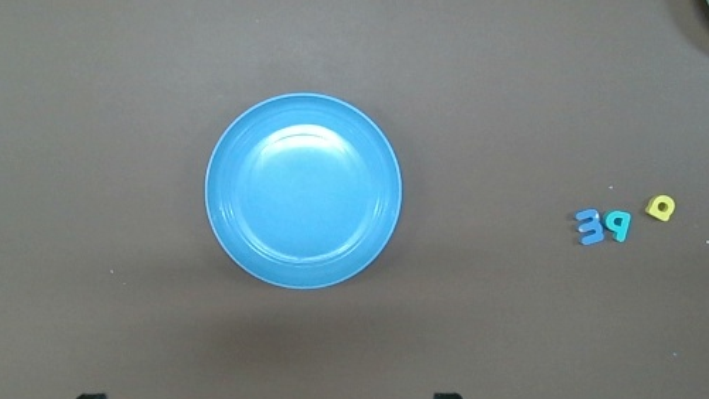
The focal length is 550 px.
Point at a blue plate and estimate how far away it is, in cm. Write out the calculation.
Position in the image: (304, 191)
Edges: (205, 191), (401, 191)
Size in pixels = 401 - 205 = 196 px
Real size: about 19.7 cm
Distance from the camera = focal length * real size / size in pixels = 550 * 19.7 / 196 = 55.3 cm
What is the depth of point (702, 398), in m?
0.604
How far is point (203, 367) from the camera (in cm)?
59.4
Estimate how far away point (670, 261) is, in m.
0.588
